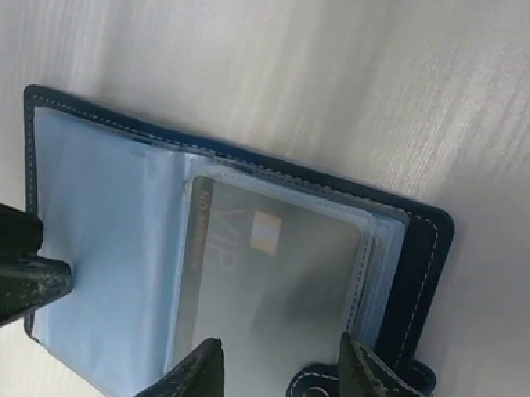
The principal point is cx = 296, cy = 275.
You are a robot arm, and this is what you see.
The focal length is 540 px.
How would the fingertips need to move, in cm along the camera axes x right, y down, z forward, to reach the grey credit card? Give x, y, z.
(-0.5, -1.7, 1.0)

